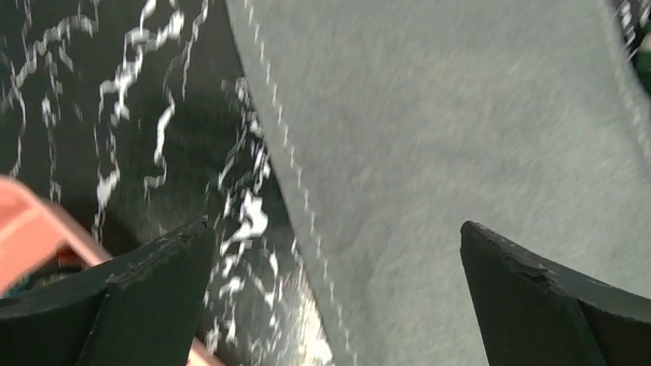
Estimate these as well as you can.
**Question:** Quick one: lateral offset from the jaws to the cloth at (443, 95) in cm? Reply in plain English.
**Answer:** I'd say 10.7 cm to the right.

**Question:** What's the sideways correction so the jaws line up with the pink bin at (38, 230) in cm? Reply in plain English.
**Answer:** That's 24.2 cm to the left.

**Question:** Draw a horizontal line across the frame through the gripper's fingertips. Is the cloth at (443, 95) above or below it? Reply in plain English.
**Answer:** In the frame, the cloth at (443, 95) is above the gripper's fingertips.

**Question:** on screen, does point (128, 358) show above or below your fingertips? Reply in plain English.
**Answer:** In the picture, point (128, 358) is below the fingertips.

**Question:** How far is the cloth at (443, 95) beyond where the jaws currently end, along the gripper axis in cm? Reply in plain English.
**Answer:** Estimated 28.3 cm.

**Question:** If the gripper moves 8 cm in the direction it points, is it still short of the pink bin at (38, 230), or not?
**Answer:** yes

